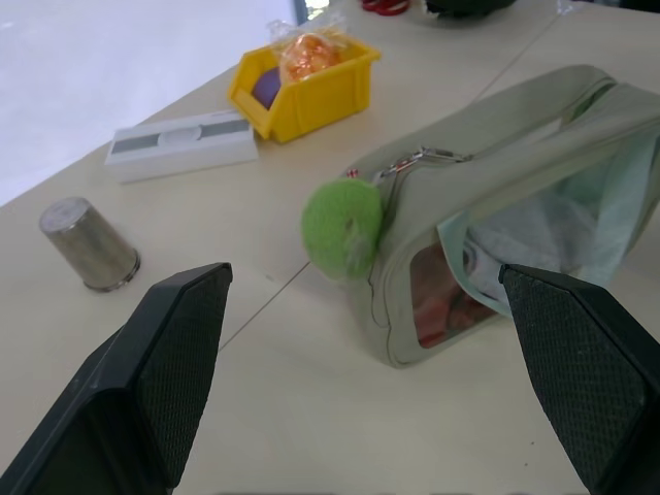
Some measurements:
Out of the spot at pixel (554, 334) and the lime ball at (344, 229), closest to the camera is the spot at pixel (554, 334).
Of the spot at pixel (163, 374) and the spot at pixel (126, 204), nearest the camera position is the spot at pixel (163, 374).
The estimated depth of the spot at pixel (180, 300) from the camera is 7.5 centimetres.
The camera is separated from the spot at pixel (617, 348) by 6.3 centimetres.
